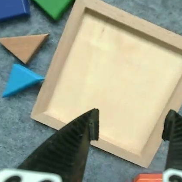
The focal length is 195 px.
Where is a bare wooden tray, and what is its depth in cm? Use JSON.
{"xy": [145, 28], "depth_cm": 16.1}
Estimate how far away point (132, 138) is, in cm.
18.2
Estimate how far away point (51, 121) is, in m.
0.181
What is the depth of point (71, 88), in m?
0.180
